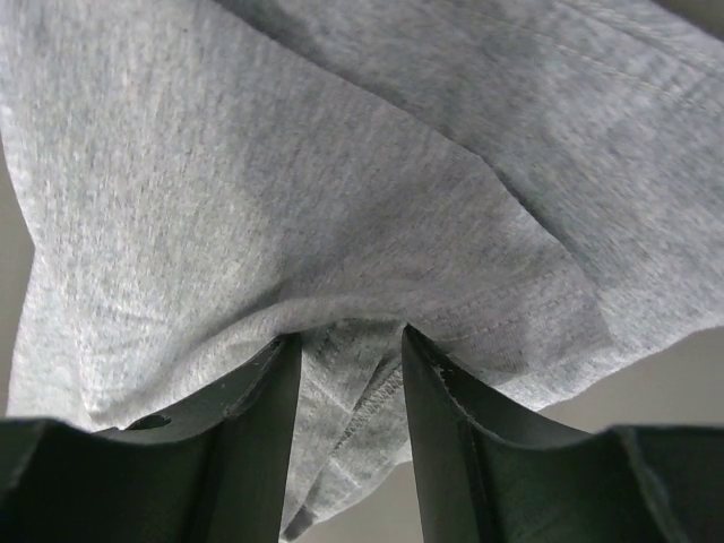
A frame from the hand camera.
**The spot at column 6, row 408 — depth? Answer in a sentence.**
The camera sees the spot at column 6, row 408 at a depth of 21.4 cm.

**Need depth of the spot at column 437, row 190 from the camera. Answer in a sentence.**
Looking through the camera, the spot at column 437, row 190 is about 11.8 cm away.

**The spot at column 86, row 304 and the spot at column 541, row 198: which is further from the camera? Answer in a sentence.**
Comparing the spot at column 541, row 198 and the spot at column 86, row 304, the more distant object is the spot at column 86, row 304.

**Range to the spot at column 370, row 87? Answer in a sentence.**
The spot at column 370, row 87 is at a depth of 10.9 cm.

**Is the gap between the camera and the spot at column 459, row 389 smaller than 4 cm?**
Nope

**distance from camera to the spot at column 438, row 412? Answer in a sentence.**
The spot at column 438, row 412 lies at roughly 8.6 cm from the camera.

**From the spot at column 541, row 198, how far is the spot at column 6, row 408? Answer in a sentence.**
Measured in 3D, the distance from the spot at column 541, row 198 to the spot at column 6, row 408 is 25.6 cm.

